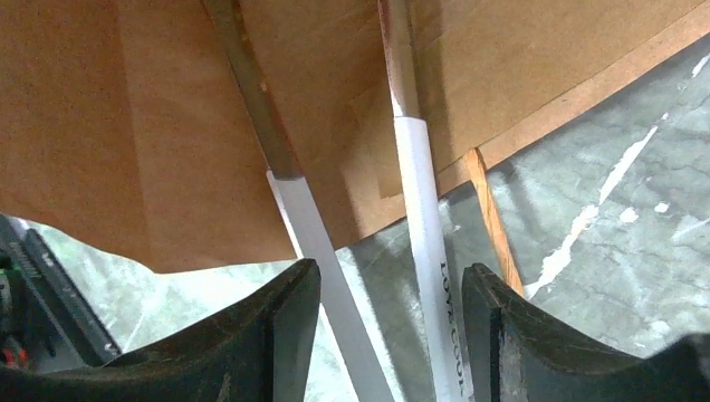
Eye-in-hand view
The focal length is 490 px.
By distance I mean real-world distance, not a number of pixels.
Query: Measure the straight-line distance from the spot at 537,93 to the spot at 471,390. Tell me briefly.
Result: Estimated: 8.7 cm.
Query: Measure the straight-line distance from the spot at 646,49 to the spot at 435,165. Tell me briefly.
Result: Estimated: 6.6 cm.
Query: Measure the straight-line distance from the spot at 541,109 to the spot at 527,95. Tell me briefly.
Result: Estimated: 0.6 cm.
